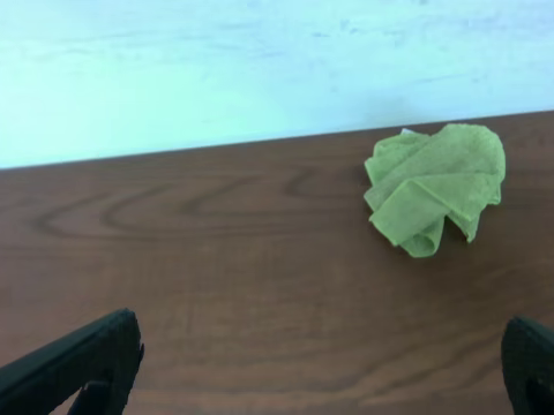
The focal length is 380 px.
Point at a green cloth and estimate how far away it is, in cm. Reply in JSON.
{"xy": [438, 173], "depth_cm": 46.0}
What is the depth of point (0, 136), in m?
0.530
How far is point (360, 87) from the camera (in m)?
0.511
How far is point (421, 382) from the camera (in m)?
0.350
